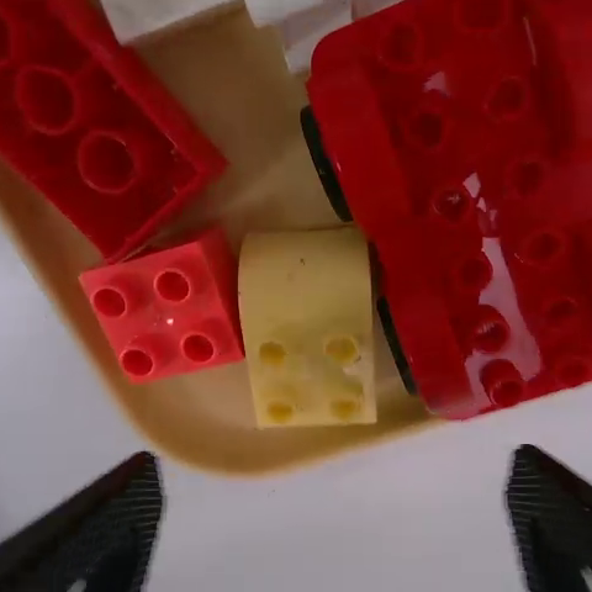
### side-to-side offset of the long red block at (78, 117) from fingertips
Left by 2.2 in.

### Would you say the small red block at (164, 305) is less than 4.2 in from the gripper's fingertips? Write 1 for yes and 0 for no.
1

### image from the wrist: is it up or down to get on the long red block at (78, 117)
Up.

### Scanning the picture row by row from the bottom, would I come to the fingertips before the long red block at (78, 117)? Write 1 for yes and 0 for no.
1.

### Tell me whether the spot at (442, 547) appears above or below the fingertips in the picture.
Below.

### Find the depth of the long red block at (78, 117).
About 4.0 in.

